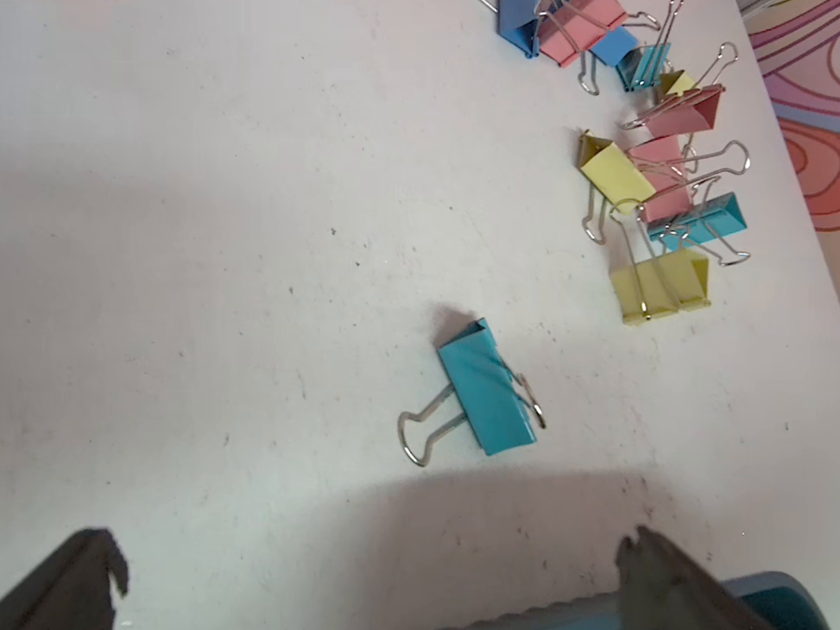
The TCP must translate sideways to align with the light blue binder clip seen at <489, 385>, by 0.056 m right.
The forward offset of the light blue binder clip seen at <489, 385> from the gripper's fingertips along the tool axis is 0.140 m.
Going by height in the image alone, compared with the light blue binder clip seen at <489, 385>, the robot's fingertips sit lower.
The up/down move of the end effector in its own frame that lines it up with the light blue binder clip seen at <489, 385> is 0.083 m down.
